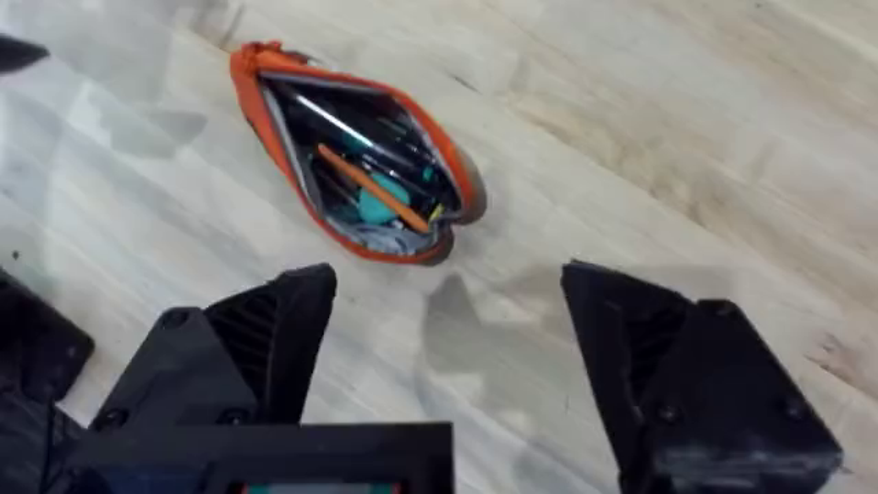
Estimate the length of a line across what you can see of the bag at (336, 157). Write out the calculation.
Physical span: about 10.2 cm
Opposite edges: (299, 195), (402, 92)
Span in pixels = sqrt((402 - 299)^2 + (195 - 92)^2) = 146 px
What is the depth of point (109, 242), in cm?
46.8
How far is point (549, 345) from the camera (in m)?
0.415
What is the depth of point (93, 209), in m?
0.471
